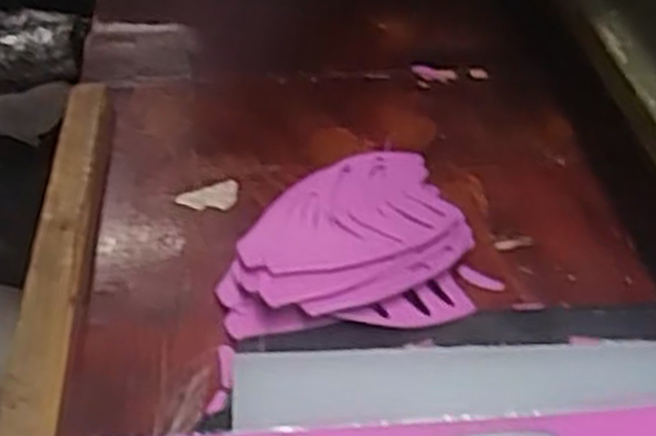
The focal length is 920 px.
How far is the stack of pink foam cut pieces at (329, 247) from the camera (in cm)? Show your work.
Edges: (216, 297), (471, 299)
Physical size ≈ 16.5 cm
Size in the image = sqrt((471 - 216)^2 + (299 - 297)^2) = 255 px
Distance = focal length * physical size / size in the image = 920 * 16.5 / 255 = 59.5 cm
